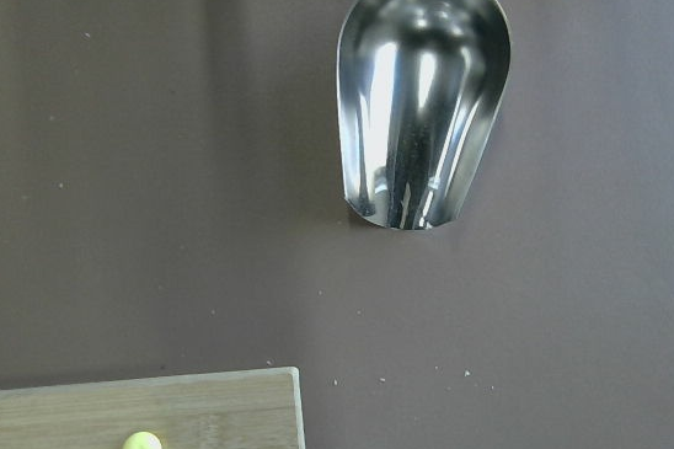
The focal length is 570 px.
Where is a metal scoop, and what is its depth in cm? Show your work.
Position in the image: (421, 108)
Opposite edges: (337, 76), (507, 76)
Size in the image = 507 - 337 = 170 px
Actual size: about 9.5 cm
Distance = focal length * actual size / size in the image = 570 * 9.5 / 170 = 31.9 cm
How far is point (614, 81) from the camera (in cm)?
35.2
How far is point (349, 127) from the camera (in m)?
0.33
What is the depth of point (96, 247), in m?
0.35
